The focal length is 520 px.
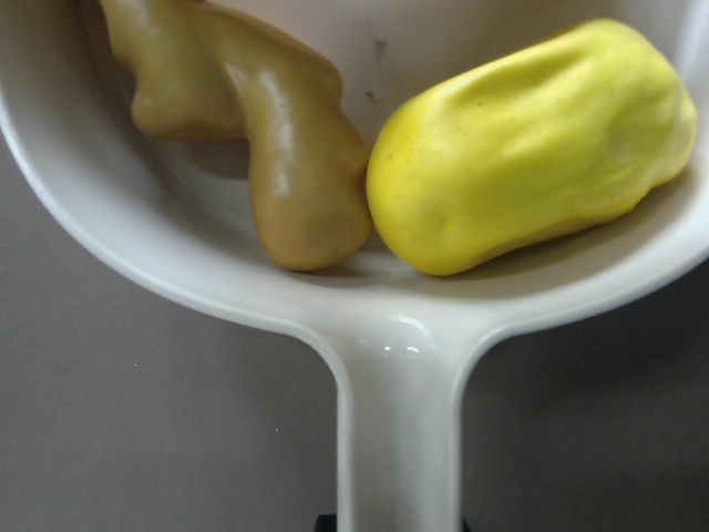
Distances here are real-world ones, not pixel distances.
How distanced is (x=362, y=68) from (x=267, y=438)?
0.138 metres

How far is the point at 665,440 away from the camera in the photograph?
0.622 feet

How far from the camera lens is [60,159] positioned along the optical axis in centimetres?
14.3

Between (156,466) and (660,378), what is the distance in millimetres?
191

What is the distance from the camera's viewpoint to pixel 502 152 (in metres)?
0.127

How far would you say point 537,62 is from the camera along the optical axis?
12.8 cm

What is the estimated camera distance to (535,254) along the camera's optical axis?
0.156 meters

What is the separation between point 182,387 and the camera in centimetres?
19.3

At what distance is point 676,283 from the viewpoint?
0.187 m

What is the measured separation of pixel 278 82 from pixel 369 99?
4.2 centimetres

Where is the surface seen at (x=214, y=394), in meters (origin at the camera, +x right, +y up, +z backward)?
(-0.053, -0.047, -0.193)

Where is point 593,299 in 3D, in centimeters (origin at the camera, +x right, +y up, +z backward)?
(5.9, -0.8, -12.7)

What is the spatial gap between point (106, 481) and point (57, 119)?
0.134m

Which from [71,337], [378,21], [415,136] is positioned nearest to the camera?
[415,136]

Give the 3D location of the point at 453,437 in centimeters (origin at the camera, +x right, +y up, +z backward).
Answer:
(2.5, -4.3, -13.1)

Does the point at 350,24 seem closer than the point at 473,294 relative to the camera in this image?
No

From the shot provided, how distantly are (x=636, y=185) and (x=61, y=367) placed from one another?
0.665ft

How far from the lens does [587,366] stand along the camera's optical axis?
189 millimetres

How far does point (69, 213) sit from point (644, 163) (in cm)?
14.9

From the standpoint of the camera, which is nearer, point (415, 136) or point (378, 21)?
point (415, 136)

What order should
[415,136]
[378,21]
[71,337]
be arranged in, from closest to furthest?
[415,136]
[378,21]
[71,337]

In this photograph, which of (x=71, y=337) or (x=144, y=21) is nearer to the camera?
(x=144, y=21)

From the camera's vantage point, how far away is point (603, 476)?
191 millimetres
